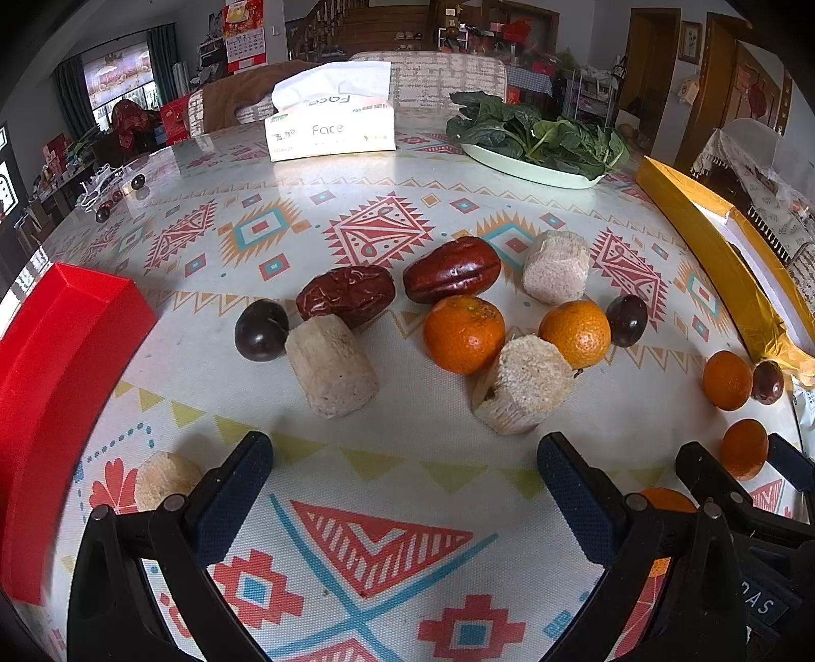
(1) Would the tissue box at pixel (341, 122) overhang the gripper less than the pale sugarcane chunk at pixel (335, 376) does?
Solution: no
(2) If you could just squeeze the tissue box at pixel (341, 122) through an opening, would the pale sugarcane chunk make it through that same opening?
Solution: yes
